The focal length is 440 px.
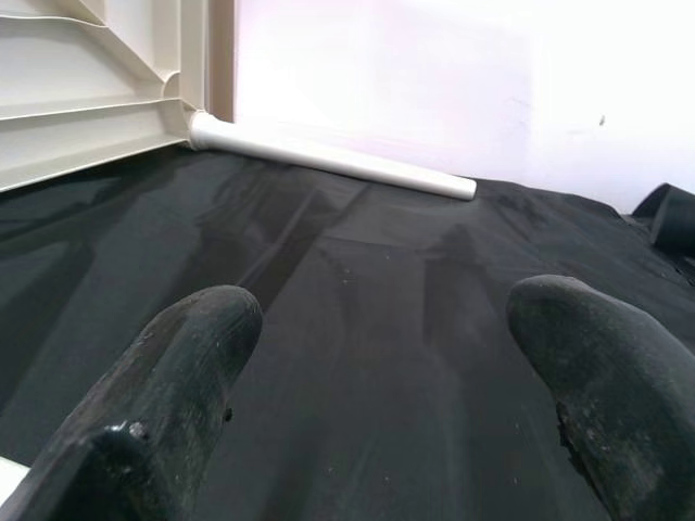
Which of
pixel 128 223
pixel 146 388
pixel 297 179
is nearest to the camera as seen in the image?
pixel 146 388

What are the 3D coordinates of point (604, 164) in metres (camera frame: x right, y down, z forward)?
(0.349, -0.122, 0.587)

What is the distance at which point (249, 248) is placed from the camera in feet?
1.08

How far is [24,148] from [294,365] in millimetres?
297

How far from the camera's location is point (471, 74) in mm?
584

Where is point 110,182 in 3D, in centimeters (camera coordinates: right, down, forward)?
(-21.3, -6.5, 39.8)

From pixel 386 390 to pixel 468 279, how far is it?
15.6 centimetres

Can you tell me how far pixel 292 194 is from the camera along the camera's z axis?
46.1 centimetres

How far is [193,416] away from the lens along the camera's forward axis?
68mm

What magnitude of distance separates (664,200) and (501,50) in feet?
0.91

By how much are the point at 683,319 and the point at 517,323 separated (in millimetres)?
342

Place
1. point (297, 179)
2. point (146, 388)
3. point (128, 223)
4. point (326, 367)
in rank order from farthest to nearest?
point (297, 179) → point (128, 223) → point (326, 367) → point (146, 388)

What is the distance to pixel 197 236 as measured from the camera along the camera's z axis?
334 millimetres

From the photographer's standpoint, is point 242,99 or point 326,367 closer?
point 326,367

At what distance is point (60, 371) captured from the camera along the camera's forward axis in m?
0.19

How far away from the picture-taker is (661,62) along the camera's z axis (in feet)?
1.75

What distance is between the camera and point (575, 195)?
556 mm

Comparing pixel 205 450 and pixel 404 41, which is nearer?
pixel 205 450

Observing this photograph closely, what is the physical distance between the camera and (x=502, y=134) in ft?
1.98

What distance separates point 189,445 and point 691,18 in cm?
68.9

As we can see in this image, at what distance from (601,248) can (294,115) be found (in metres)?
0.44

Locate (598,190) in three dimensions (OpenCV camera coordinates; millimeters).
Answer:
(347, -88, 598)

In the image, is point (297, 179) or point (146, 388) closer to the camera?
point (146, 388)
